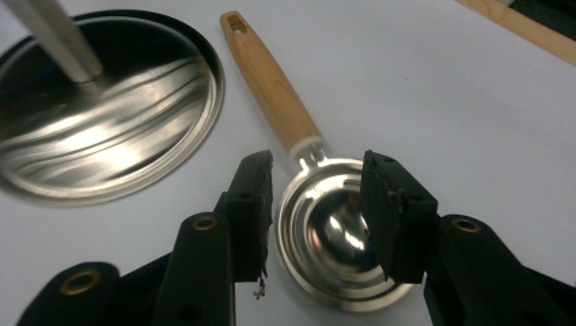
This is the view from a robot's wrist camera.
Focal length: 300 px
distant one of the point at (253, 190), the measuring scoop at (340, 238)	the measuring scoop at (340, 238)
the point at (144, 216) z-depth	6 inches
foreground pick, the point at (575, 93) vs the point at (241, 152)	the point at (241, 152)
3D distance between the measuring scoop at (340, 238) and the point at (144, 216)	4 inches
